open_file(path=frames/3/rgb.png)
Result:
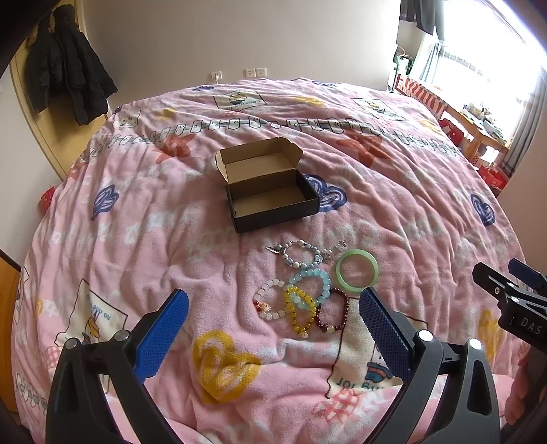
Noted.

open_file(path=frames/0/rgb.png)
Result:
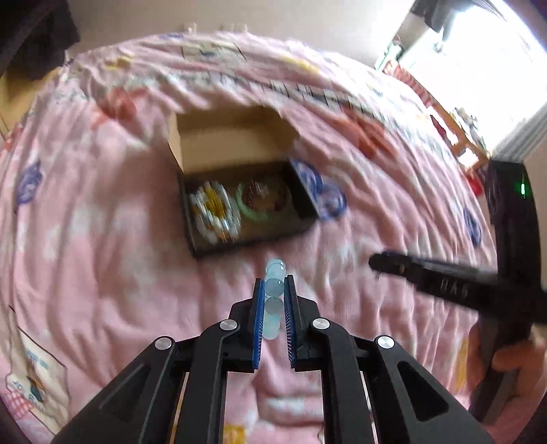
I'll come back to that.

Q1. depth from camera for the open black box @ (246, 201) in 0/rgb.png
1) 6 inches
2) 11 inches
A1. 2

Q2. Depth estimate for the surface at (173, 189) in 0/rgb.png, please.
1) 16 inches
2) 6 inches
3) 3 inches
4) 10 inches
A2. 4

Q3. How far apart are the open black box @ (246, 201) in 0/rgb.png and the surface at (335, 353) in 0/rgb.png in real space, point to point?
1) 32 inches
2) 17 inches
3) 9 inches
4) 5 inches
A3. 3

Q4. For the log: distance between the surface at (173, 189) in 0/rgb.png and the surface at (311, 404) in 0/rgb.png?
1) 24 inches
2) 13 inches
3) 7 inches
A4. 2

